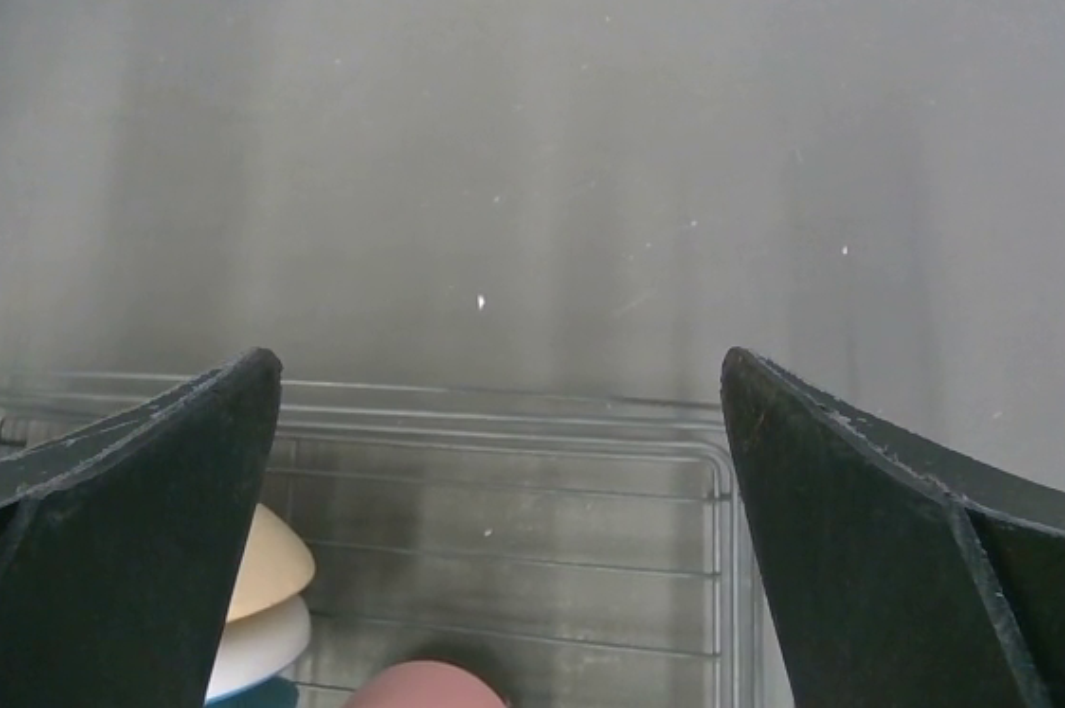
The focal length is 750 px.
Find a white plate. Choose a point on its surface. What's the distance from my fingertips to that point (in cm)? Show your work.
Where the fingertips would meet: at (498, 368), depth ~ 14.9 cm
White plate: at (266, 640), depth ~ 23.6 cm
Forward = object depth - fingertip depth = 23.6 - 14.9 = 8.7 cm
Right of the fingertips ~ -7.7 cm
Down from the fingertips ~ 10.0 cm
Distance = sqrt(forward**2 + right**2 + down**2) = sqrt(8.7**2 + (-7.7)**2 + 10.0**2) = 15.3 cm
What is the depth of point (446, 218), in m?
0.37
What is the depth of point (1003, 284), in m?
0.32
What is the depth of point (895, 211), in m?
0.33
